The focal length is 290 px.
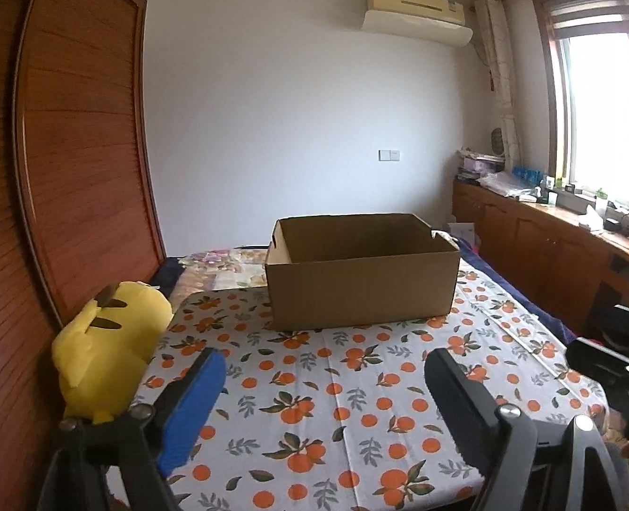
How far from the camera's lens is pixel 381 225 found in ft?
2.08

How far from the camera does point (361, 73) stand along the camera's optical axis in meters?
1.86

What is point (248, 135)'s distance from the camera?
6.519ft

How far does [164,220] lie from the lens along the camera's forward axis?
215.5cm

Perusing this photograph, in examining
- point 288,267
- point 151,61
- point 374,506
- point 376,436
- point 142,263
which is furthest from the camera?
point 151,61

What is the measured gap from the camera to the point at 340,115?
1.99 metres

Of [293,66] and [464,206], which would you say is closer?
[293,66]

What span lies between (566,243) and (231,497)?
5.495 feet

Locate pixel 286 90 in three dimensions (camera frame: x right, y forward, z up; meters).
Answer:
(-0.212, 1.878, 1.218)

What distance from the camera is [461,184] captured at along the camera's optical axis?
2.10 meters

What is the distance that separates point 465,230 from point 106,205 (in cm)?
224.4

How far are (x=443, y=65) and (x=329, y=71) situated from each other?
963 millimetres

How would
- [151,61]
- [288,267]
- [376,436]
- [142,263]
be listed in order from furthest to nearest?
1. [151,61]
2. [142,263]
3. [288,267]
4. [376,436]

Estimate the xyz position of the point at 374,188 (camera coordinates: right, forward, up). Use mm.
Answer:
(471, 2221, 536)

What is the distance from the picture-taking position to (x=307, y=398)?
1.073 feet

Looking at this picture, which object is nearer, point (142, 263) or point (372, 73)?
point (142, 263)

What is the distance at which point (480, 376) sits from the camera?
0.33 metres

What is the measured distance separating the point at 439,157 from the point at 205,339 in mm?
2296

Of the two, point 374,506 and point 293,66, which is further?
point 293,66

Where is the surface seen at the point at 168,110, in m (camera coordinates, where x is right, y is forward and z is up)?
(-1.126, 1.825, 1.128)

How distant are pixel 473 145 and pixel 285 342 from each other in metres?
2.46

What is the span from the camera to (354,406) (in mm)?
311

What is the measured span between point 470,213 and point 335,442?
2.21 meters
